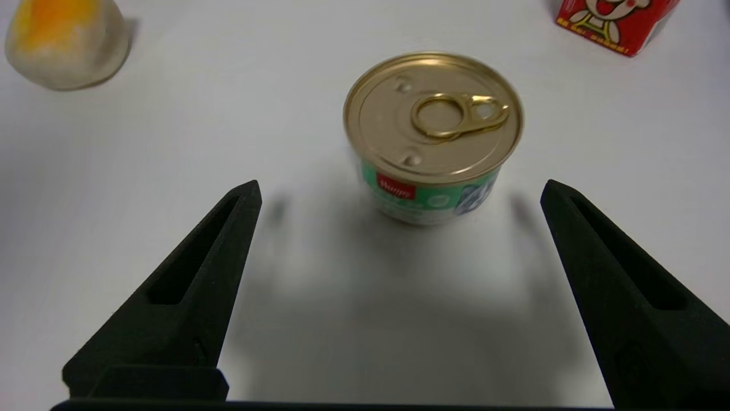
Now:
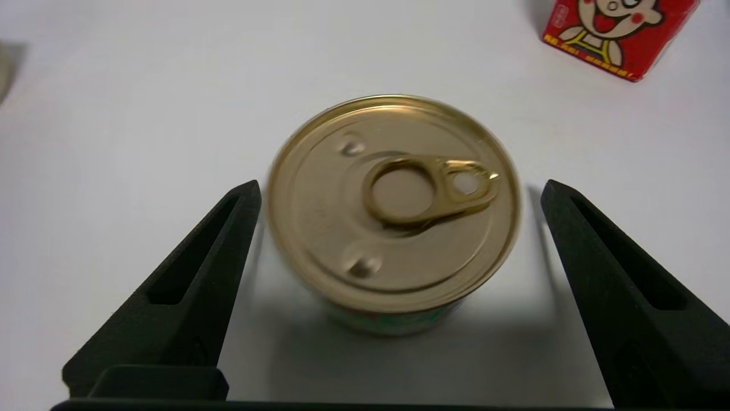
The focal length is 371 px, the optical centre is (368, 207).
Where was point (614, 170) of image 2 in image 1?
[605, 123]
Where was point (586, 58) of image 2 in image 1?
[591, 37]
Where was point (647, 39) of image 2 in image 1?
[638, 20]
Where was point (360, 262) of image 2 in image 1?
[408, 159]
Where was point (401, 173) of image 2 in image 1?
[439, 105]
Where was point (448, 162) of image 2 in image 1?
[473, 97]
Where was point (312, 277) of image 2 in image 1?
[376, 165]
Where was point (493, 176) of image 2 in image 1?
[504, 107]
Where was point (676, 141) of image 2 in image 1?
[659, 103]
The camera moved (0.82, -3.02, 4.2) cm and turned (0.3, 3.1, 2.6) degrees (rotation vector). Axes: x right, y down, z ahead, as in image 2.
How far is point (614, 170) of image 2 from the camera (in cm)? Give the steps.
In image 1: (605, 123)
Lens distortion: small
With the camera's turn undone = (605, 123) rotated by (-0.3, -3.1, -2.6) degrees = (574, 118)
Disparity in y = 118 - 170 = -52 px
Pixels from centre = 118 - 207 = -89 px
Depth = (focal length * move down - pixels from centre * move ahead) / disparity = (371 * (-3.02) - (-89) * 4.2) / (-52) = (-1120.42 - (-373.8)) / (-52) = -746.62 / (-52) = 14.4 cm
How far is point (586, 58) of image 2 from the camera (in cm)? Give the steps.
In image 1: (591, 37)
Lens distortion: small
With the camera's turn undone = (591, 37) rotated by (-0.3, -3.1, -2.6) degrees = (556, 35)
Disparity in x = 556 - 586 = -30 px
Pixels from centre = 556 - 368 = 188 px
Depth = (focal length * move right - pixels from centre * move ahead) / disparity = (371 * 0.82 - 188 * 4.2) / (-30) = (304.22 - 789.6) / (-30) = -485.38 / (-30) = 16.2 cm
